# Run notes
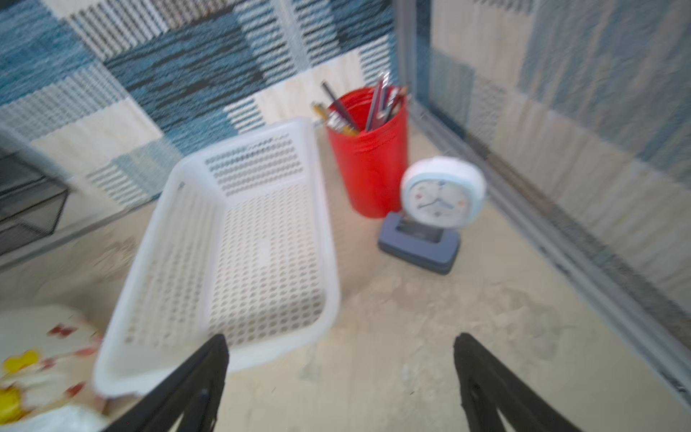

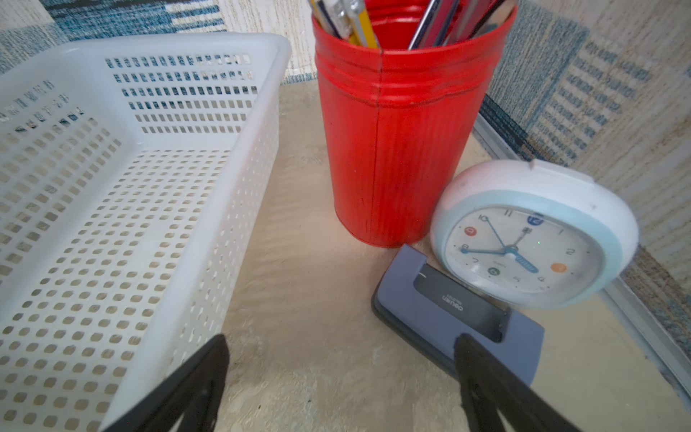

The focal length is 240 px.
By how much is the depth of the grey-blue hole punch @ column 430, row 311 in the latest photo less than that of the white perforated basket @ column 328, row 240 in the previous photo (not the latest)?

115 mm

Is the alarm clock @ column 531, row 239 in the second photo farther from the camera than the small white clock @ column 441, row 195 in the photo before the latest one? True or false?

False

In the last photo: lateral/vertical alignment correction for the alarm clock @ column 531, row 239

Right 119 mm; up 6 mm

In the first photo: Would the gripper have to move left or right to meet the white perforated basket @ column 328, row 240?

Left

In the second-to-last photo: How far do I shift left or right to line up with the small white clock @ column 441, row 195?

Right 130 mm

